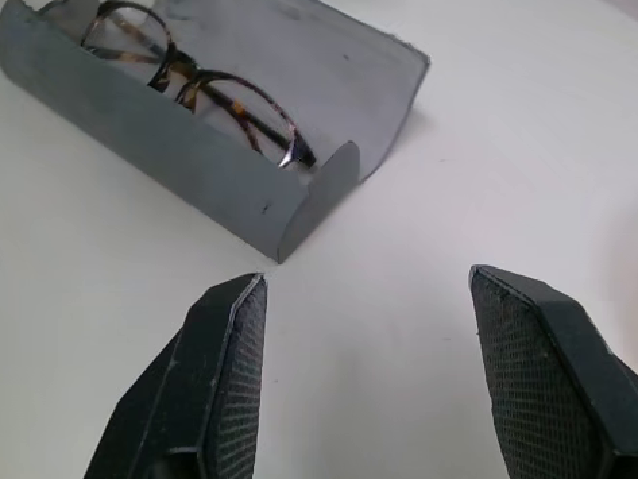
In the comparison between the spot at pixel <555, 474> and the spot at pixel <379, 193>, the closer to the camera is the spot at pixel <555, 474>.
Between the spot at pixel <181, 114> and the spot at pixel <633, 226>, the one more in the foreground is the spot at pixel <181, 114>.
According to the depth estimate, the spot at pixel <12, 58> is 21.9 centimeters from the camera.
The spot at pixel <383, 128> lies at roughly 25.3 centimeters from the camera.
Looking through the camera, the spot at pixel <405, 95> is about 25.4 centimeters away.
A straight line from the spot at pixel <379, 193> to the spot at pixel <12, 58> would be 16.3 centimeters long.
